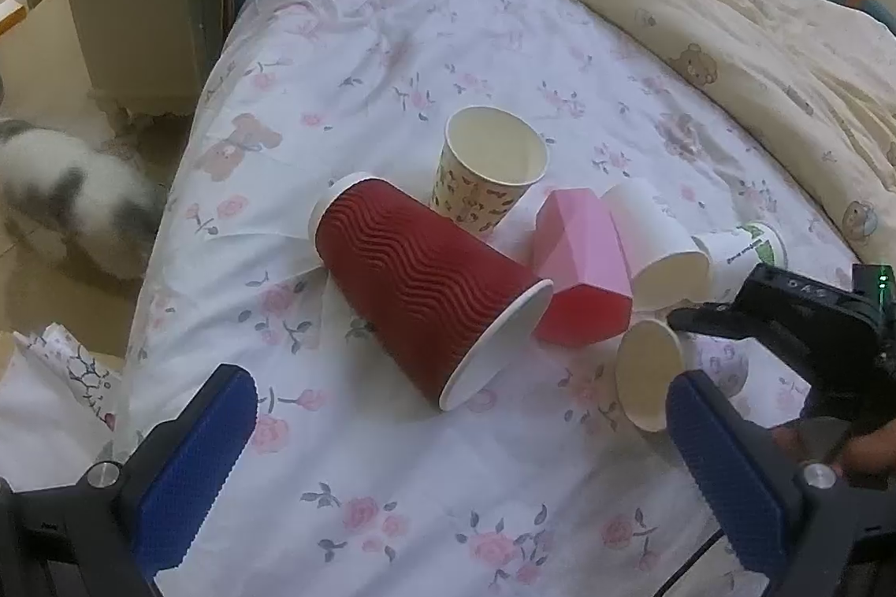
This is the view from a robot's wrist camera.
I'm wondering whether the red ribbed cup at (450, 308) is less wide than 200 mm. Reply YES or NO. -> YES
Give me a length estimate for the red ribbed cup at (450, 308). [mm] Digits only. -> 136
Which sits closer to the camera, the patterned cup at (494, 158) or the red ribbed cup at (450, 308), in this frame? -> red ribbed cup
